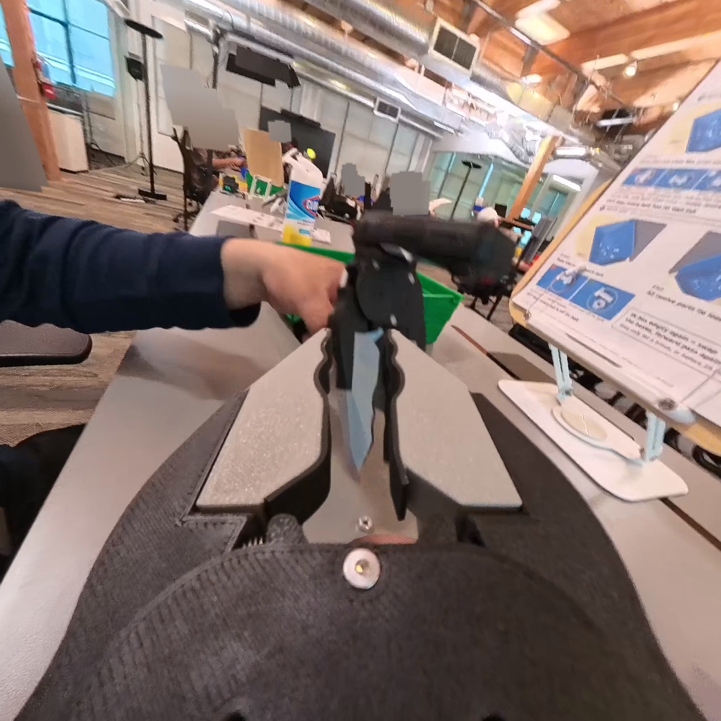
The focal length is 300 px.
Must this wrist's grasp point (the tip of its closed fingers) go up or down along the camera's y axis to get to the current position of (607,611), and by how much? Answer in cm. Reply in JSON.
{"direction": "down", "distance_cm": 5.5}

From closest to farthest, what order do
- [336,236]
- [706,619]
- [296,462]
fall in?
[296,462] < [706,619] < [336,236]

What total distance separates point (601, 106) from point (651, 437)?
6617mm

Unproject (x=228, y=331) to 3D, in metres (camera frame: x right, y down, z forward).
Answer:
(-0.185, -0.041, 0.424)

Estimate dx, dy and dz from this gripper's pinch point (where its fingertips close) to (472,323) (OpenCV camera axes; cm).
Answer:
(29.1, -8.1, 62.9)

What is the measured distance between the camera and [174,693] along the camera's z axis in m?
0.038

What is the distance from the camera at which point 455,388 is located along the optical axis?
96mm

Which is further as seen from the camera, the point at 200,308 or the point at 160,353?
the point at 160,353

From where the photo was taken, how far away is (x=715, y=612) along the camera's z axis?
252mm

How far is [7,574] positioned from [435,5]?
5948 mm

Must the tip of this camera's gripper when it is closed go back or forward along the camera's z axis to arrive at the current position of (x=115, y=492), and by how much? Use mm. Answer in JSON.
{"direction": "forward", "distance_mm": 54}

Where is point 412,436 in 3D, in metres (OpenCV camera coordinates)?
(0.014, 0.020, 0.079)

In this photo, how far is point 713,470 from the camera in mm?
1363

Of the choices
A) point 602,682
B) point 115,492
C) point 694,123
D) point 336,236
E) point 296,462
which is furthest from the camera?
point 336,236

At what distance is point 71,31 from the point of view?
4.721m

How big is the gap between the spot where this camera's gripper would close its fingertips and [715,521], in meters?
0.509

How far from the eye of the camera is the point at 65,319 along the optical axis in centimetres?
29.0

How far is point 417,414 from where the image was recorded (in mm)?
86

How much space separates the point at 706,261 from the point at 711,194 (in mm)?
80

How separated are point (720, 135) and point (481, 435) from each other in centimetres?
51.5

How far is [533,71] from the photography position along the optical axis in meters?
4.361

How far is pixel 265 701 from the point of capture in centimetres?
3.7

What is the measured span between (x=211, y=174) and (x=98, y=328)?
11.239 ft

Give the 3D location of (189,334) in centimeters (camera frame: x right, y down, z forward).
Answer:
(-22.2, -3.4, 39.2)

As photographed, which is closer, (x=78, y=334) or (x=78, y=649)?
(x=78, y=649)

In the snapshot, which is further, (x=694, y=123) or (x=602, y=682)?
(x=694, y=123)
